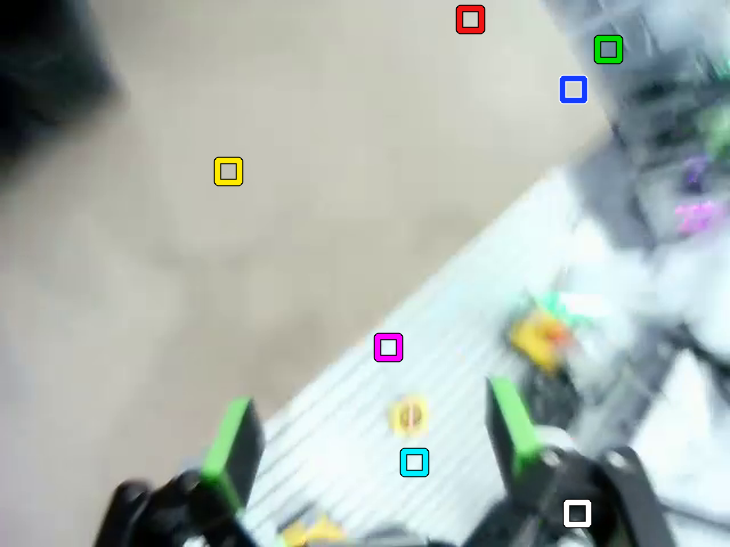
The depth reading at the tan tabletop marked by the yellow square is 39 centimeters.
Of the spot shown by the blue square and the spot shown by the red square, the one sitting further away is the spot shown by the blue square.
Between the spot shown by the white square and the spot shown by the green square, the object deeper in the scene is the spot shown by the green square.
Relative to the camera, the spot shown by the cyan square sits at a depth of 62 centimeters.
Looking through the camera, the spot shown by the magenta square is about 61 centimeters away.
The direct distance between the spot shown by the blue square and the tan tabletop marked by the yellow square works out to 58 centimeters.
